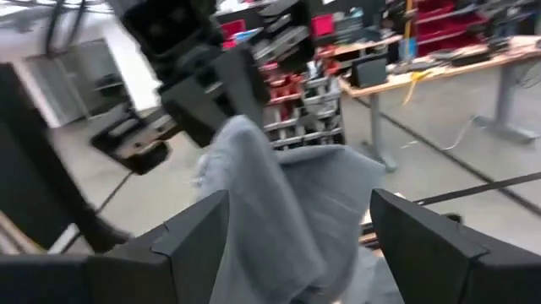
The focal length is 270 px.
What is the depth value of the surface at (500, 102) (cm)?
about 251 centimeters

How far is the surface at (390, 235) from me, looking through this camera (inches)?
about 4 inches

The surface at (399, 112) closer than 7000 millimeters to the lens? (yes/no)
yes

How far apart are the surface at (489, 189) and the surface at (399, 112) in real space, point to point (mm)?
about 1805 millimeters

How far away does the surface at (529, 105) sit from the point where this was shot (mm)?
about 2895 millimeters

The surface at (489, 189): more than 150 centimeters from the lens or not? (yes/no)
yes

